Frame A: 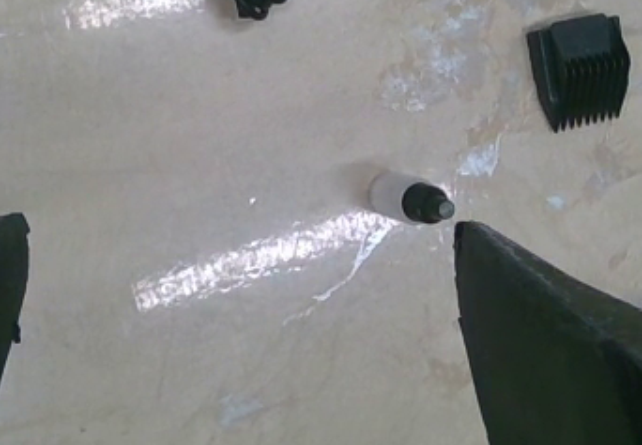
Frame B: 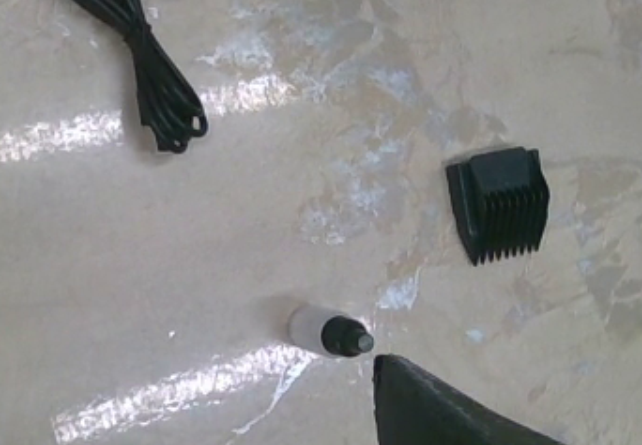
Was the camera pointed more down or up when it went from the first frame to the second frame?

up

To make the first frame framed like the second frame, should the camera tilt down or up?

up

